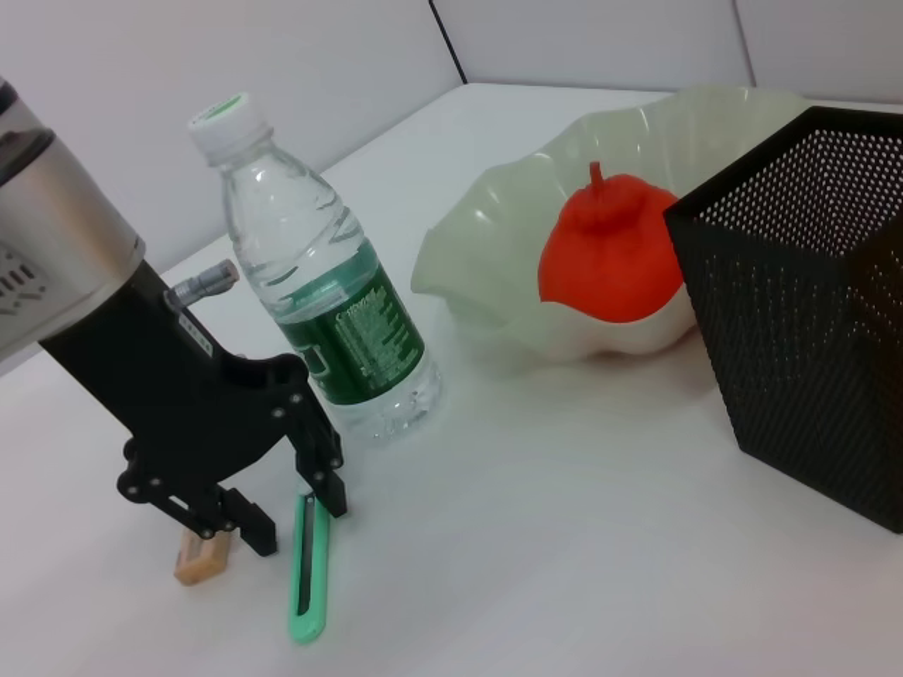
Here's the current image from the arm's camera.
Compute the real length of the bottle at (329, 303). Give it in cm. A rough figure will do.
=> 18cm.
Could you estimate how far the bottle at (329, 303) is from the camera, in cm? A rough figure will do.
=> 39cm.
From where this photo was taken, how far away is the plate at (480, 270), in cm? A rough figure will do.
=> 48cm.
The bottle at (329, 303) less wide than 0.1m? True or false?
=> True.
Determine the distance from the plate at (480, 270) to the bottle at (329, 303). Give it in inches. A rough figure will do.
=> 5in.
